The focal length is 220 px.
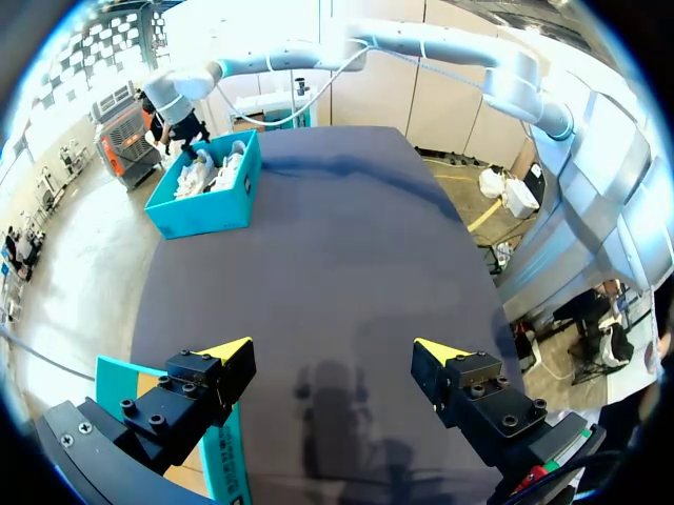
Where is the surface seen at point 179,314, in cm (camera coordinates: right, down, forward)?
(-37.5, 13.6, 43.1)

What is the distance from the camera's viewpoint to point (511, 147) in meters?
1.907

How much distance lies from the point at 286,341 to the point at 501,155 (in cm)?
315.5

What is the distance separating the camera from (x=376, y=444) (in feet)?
0.974

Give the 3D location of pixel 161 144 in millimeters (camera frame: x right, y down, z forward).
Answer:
(-1881, -1232, 1630)

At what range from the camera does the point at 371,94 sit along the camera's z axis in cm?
173.3

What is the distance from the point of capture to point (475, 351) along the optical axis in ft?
1.277

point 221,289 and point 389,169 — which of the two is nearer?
point 221,289

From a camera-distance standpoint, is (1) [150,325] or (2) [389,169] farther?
(2) [389,169]

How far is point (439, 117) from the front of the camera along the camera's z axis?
1832mm

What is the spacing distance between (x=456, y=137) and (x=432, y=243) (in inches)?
89.75

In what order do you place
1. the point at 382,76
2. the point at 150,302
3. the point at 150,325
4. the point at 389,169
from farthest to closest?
the point at 382,76 → the point at 389,169 → the point at 150,302 → the point at 150,325

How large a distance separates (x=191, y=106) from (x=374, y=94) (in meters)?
1.915

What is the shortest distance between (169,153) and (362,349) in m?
2.433

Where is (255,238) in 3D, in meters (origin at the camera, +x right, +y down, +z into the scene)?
(-0.210, -0.052, 0.561)

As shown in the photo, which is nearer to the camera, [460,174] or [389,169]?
[389,169]

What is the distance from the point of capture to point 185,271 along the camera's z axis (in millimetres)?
497

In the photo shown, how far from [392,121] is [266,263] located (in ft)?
7.146

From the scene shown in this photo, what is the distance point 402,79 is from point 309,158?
5.575 feet

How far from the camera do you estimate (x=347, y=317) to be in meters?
0.446

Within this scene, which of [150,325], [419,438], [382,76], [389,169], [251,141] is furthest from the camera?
[382,76]

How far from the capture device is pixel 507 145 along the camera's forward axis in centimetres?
190.6

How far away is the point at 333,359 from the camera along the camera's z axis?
0.396 metres
